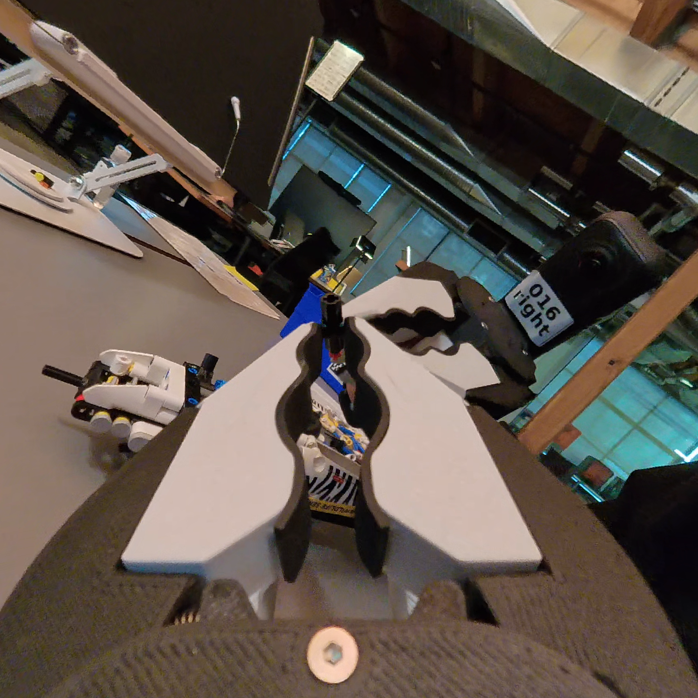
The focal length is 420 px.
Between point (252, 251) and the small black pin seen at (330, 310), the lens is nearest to the small black pin seen at (330, 310).
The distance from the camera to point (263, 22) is 0.5m.
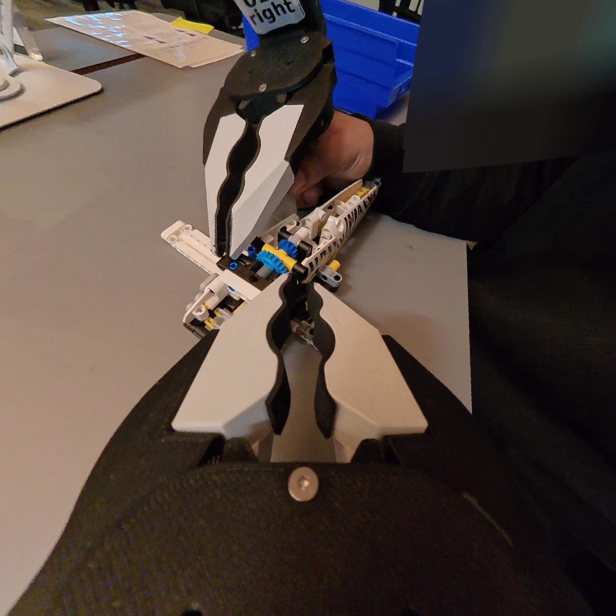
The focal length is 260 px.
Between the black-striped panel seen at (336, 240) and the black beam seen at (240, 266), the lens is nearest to the black beam.
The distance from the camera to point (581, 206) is 0.2m.
